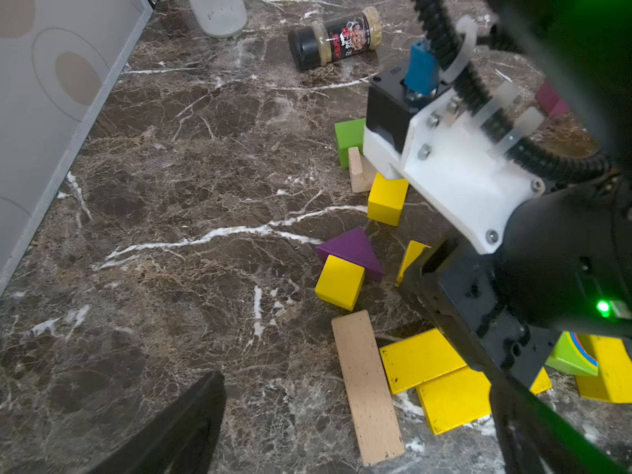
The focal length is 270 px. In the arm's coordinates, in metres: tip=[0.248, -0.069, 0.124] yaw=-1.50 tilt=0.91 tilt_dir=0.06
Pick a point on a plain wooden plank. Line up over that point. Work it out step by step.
Plain wooden plank: pixel (366, 386)
Going straight down, the gripper lands at: (355, 377)
Offset right in the image ~ 0.007 m
Offset up in the image ~ -0.005 m
Image right, in the arm's axes = (cos(yaw), sin(yaw)) = (cos(-1.50), sin(-1.50)) = (0.071, -0.997)
Image up, in the arm's axes = (-sin(yaw), cos(yaw)) = (0.997, 0.071)
Move = offset right * image right + offset up * image up = 0.007 * (0.071, -0.997) + (-0.005) * (0.997, 0.071) = (-0.004, -0.007) m
New position = tip + move = (0.248, -0.069) + (-0.004, -0.007) = (0.244, -0.076) m
Length of the move = sqrt((-0.004)**2 + (-0.007)**2) = 0.008 m
Lined up before the move (within 0.02 m)? 0.008 < 0.02, so yes
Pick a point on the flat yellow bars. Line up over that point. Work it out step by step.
Flat yellow bars: pixel (451, 393)
Going straight down, the gripper lands at: (355, 377)
Offset right in the image ~ 0.066 m
Offset up in the image ~ -0.010 m
Image right, in the arm's axes = (cos(yaw), sin(yaw)) = (cos(-1.50), sin(-1.50)) = (0.071, -0.997)
Image up, in the arm's axes = (-sin(yaw), cos(yaw)) = (0.997, 0.071)
Move = offset right * image right + offset up * image up = 0.066 * (0.071, -0.997) + (-0.010) * (0.997, 0.071) = (-0.005, -0.067) m
New position = tip + move = (0.248, -0.069) + (-0.005, -0.067) = (0.243, -0.136) m
Length of the move = sqrt((-0.005)**2 + (-0.067)**2) = 0.067 m
Lined up before the move (within 0.02 m)? 0.067 >= 0.02, so no
